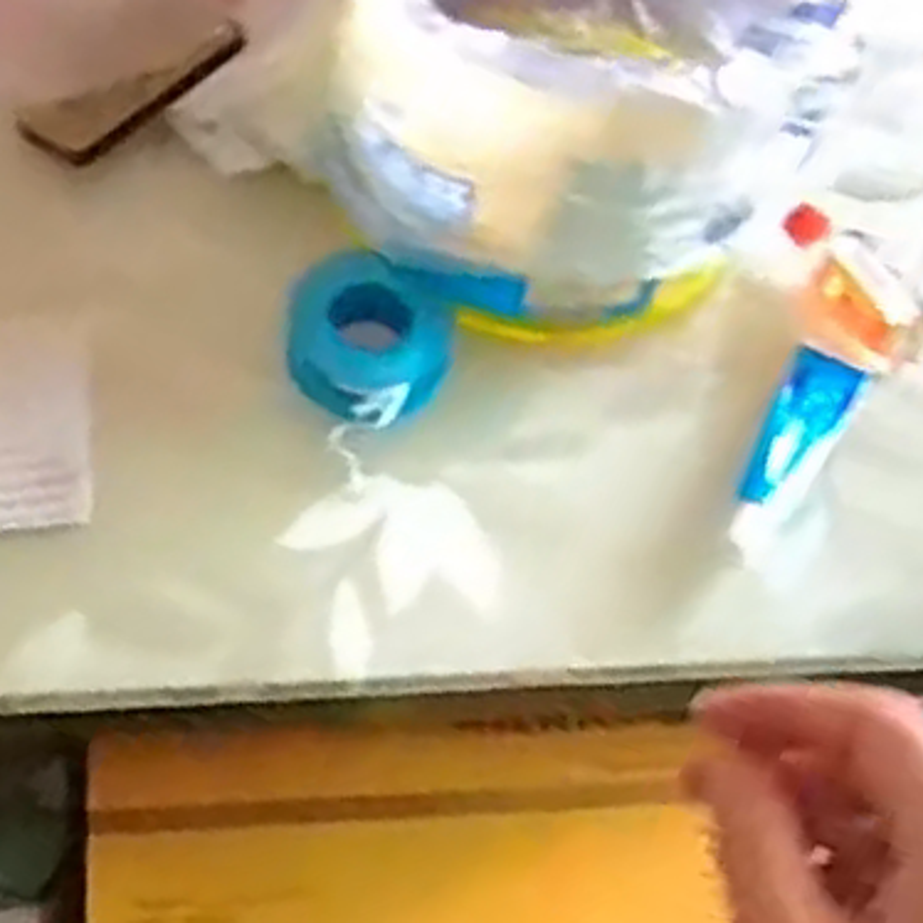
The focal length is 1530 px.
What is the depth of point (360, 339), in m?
0.476
